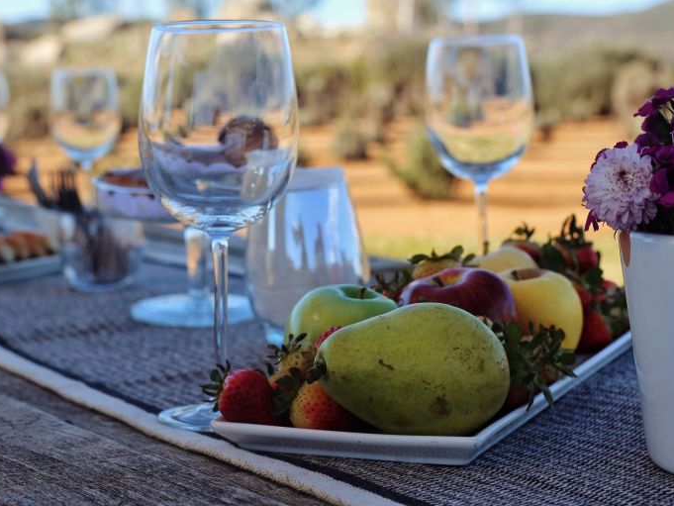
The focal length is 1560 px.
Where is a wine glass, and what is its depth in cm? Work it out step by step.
Pixel: (217, 140)
Edge pixels: (205, 428), (226, 21)
Size in the image = sqrt((226 - 205)**2 + (428 - 21)**2) = 408 px
Real size ~ 22.9 cm
Depth = focal length * real size / size in the image = 1560 * 22.9 / 408 = 87.6 cm
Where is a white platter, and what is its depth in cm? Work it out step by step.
Pixel: (411, 445)
Edge pixels: (218, 433), (630, 344)
Size in the image = sqrt((630 - 218)**2 + (433 - 344)**2) = 422 px
Real size ~ 22.3 cm
Depth = focal length * real size / size in the image = 1560 * 22.3 / 422 = 82.4 cm
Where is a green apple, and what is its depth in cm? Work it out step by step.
Pixel: (335, 309)
Edge pixels: (285, 324), (393, 300)
Size in the image = sqrt((393 - 285)**2 + (324 - 300)**2) = 111 px
Real size ~ 6.5 cm
Depth = focal length * real size / size in the image = 1560 * 6.5 / 111 = 91.4 cm
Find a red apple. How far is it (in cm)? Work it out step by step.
Pixel: (465, 292)
Edge pixels: (407, 286), (515, 301)
Size in the image = sqrt((515 - 407)**2 + (301 - 286)**2) = 109 px
Real size ~ 6.5 cm
Depth = focal length * real size / size in the image = 1560 * 6.5 / 109 = 93.0 cm
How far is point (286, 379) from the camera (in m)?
0.847
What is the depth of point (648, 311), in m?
0.789
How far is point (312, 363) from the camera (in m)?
0.853
